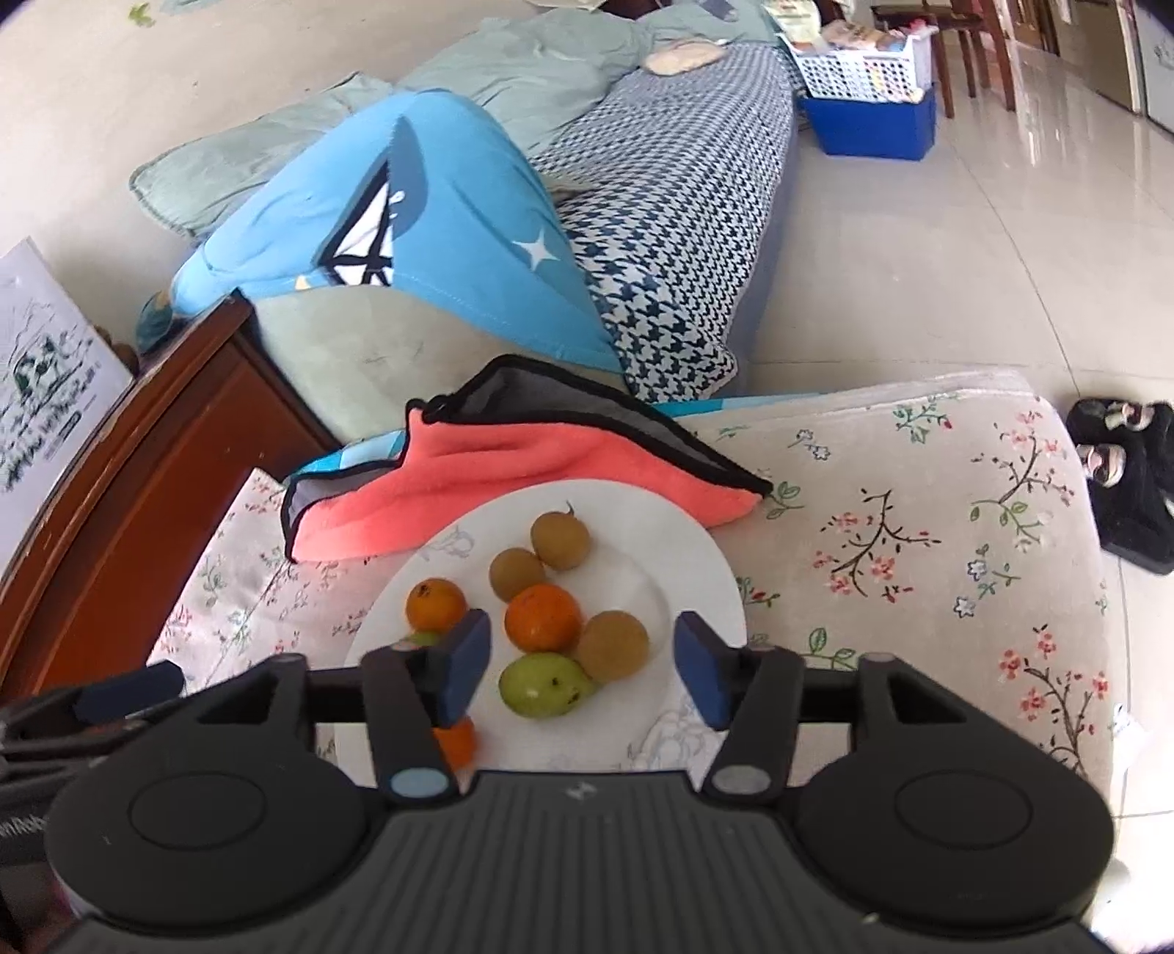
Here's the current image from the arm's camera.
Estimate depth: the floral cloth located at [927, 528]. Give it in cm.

about 20.2 centimetres

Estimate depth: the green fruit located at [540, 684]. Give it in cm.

about 20.1 centimetres

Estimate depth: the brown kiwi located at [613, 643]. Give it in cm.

about 20.3 centimetres

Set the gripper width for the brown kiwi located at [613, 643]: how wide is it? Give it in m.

about 0.028 metres

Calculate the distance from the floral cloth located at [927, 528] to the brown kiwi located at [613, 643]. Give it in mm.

about 144 millimetres

